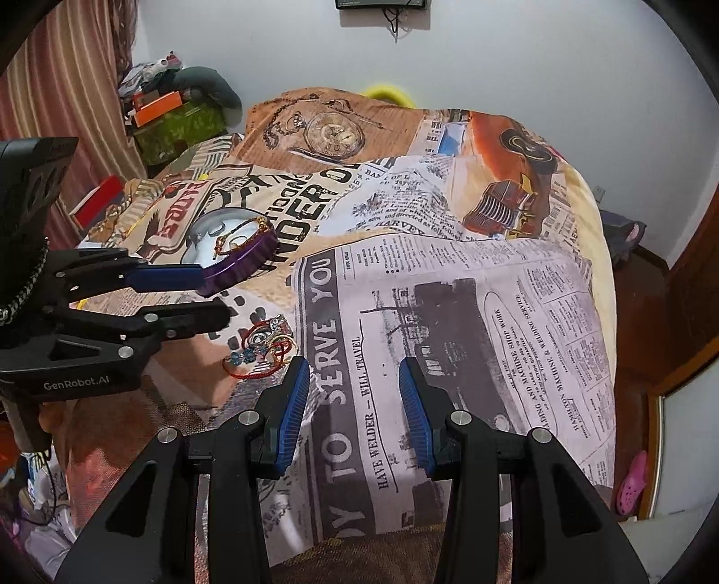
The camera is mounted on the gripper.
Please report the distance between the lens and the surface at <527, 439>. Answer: I'd estimate 6.3 cm.
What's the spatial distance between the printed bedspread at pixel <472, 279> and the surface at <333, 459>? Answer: Close to 17.3 cm.
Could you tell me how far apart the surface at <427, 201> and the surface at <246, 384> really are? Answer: I'd say 25.8 cm.
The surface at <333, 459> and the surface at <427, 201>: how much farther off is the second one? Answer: Looks like 16.5 cm.
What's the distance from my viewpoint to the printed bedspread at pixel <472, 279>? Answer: About 21.5 cm.
